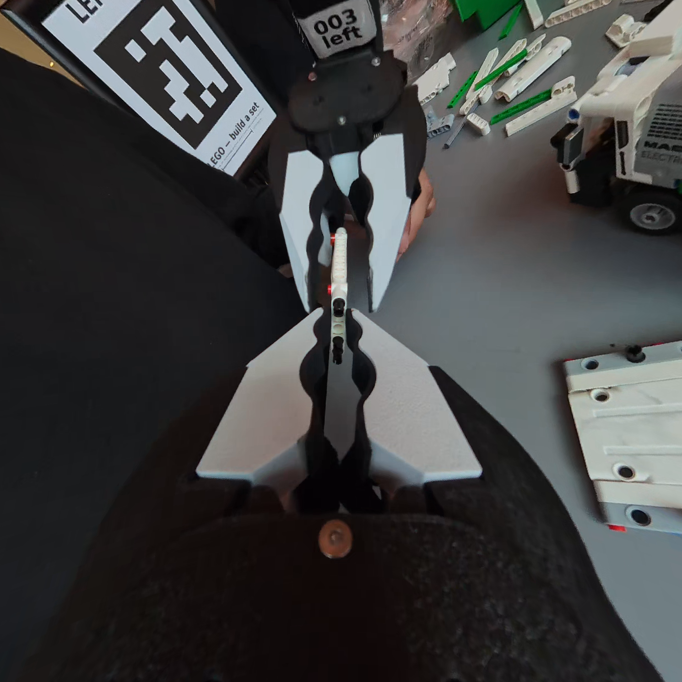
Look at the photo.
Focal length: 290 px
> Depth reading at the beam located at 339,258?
I'd say 15 centimeters.
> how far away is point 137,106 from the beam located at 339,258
About 52 centimeters apart.
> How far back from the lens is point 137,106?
43 centimeters, roughly.
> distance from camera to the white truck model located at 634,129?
I'd say 12 centimeters.
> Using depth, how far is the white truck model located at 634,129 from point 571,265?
Straight line: 7 centimeters.
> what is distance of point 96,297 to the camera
Maybe 17 centimeters.
